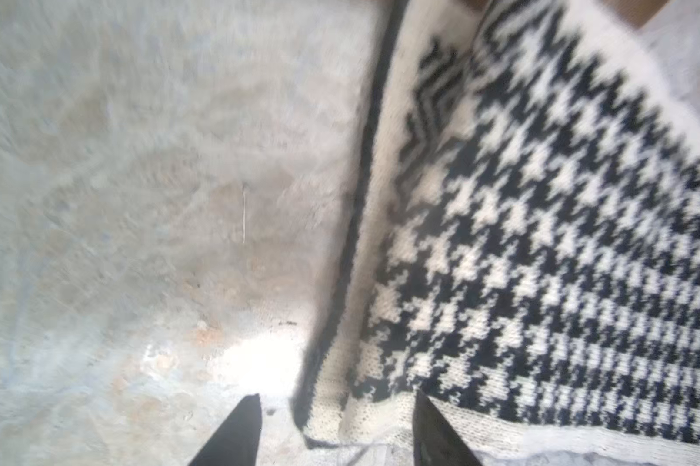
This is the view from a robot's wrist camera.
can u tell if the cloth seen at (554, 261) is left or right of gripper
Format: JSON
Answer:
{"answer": "right"}
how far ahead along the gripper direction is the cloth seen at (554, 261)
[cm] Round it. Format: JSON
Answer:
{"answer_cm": 8}
